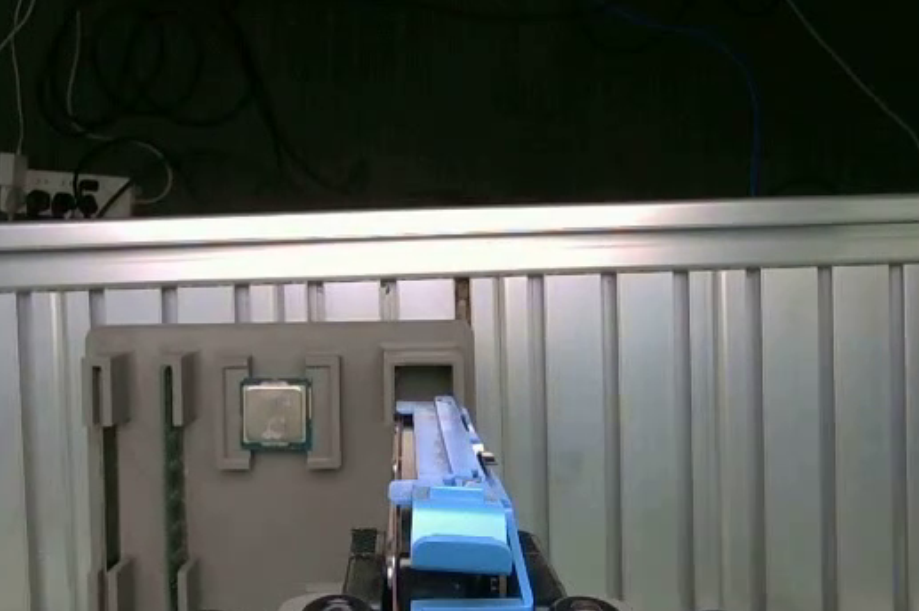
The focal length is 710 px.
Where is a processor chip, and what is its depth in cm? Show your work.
Position in the image: (276, 404)
Edges: (242, 413), (310, 413)
Span in the image = 310 - 242 = 68 px
Actual span ≈ 3.5 cm
Distance = focal length * actual span / span in the image = 710 * 3.5 / 68 = 36.5 cm
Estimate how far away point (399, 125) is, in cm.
122.3
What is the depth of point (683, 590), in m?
0.39
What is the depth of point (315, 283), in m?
0.38
